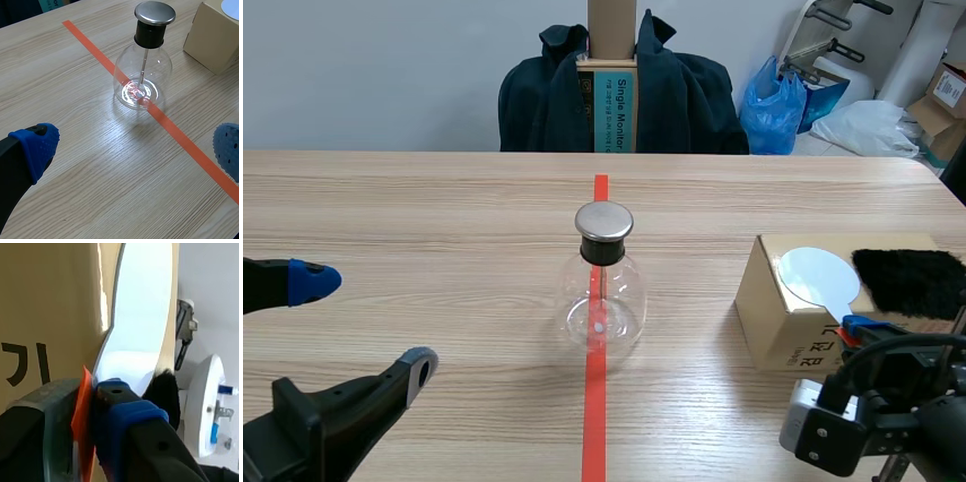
In three-dimensional space, how far apart are the point at (190,346) and the disc at (134,288) in feet?
8.4 feet.

What's the as-the-crow-flies distance from the point at (190,437) to the point at (144,466) in feet?
7.2 feet.

How far from the camera would you say the disc at (134,288) is in feet?
0.5 feet.

